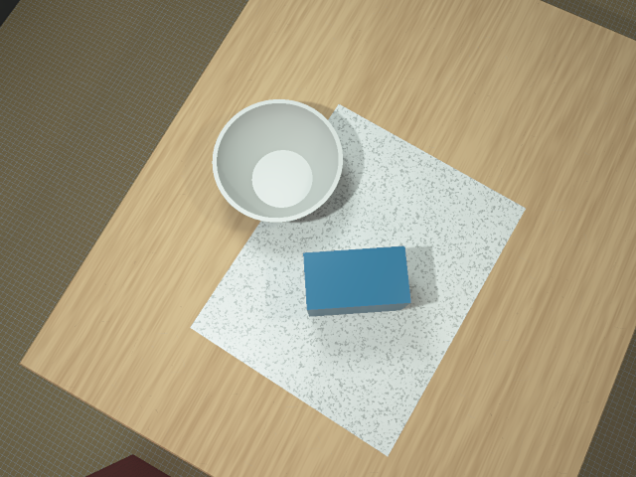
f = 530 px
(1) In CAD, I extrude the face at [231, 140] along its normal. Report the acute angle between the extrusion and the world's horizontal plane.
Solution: about 21 deg
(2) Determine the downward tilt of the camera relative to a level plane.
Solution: about 77 deg
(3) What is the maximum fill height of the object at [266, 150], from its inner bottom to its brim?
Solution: about 64 millimetres
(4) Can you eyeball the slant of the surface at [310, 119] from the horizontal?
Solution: about 71 deg
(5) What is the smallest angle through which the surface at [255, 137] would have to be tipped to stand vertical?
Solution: about 28 deg
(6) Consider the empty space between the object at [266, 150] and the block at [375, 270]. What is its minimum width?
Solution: about 41 millimetres
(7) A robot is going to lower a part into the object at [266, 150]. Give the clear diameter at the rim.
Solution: about 136 millimetres
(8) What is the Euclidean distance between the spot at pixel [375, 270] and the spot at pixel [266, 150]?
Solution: about 219 millimetres
